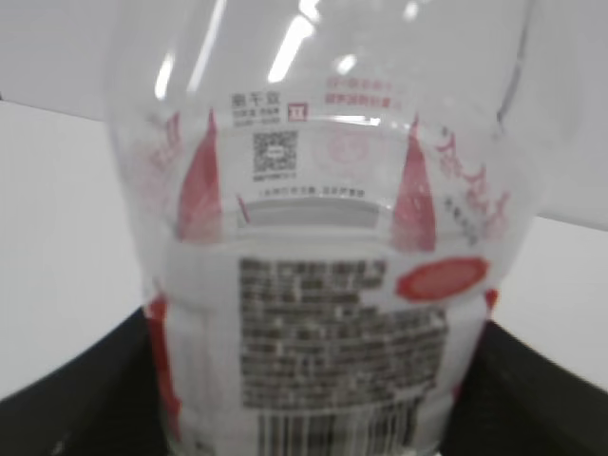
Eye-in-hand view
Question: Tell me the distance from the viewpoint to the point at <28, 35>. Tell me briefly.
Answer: About 371 millimeters from the camera.

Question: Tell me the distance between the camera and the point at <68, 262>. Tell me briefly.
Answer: About 261 millimeters from the camera.

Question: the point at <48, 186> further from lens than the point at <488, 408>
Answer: Yes

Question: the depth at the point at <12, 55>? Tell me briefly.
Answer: 388 millimeters or so.

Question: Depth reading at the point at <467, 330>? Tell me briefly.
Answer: Estimated at 91 millimeters.

